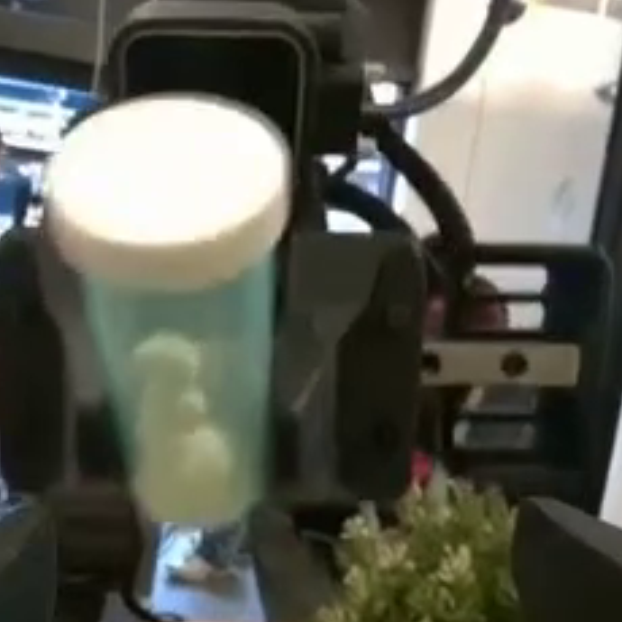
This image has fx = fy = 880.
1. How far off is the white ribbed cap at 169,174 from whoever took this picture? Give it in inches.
about 3.9in
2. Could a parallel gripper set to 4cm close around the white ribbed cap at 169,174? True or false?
true
